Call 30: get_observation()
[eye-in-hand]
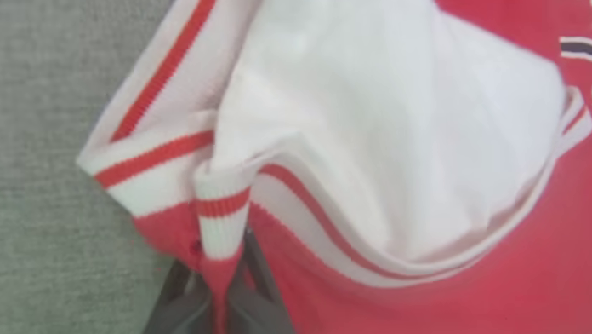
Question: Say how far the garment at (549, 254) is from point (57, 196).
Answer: approximately 16.6 cm

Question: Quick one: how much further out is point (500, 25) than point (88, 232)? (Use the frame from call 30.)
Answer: approximately 6.8 cm

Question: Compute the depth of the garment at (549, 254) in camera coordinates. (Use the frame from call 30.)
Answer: approximately 16.2 cm

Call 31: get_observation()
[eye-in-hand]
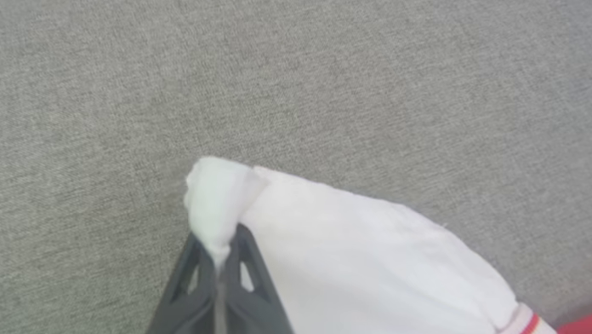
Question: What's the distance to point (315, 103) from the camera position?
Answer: approximately 19.2 cm

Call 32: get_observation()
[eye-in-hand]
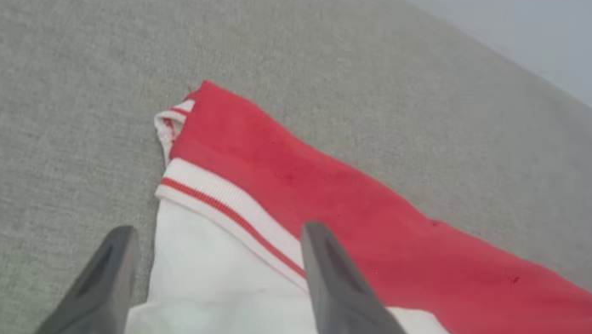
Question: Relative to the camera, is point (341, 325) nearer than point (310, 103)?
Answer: yes

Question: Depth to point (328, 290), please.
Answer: approximately 8.2 cm

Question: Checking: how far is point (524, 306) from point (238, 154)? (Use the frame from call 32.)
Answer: approximately 18.9 cm

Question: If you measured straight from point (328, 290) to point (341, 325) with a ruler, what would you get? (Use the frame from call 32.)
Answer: approximately 0.8 cm

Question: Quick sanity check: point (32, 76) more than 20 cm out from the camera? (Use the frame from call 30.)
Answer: no

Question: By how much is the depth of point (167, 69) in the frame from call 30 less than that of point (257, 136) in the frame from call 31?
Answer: 7.6 cm

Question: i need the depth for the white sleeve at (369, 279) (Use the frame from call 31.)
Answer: approximately 14.5 cm

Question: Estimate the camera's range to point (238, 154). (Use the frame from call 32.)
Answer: approximately 19.0 cm

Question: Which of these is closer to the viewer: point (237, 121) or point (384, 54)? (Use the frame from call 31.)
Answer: point (237, 121)

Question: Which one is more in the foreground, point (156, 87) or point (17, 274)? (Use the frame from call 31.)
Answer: point (17, 274)

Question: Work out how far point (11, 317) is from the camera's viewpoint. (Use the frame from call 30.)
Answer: approximately 8.6 cm

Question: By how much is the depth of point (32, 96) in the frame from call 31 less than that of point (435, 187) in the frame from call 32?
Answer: 10.4 cm

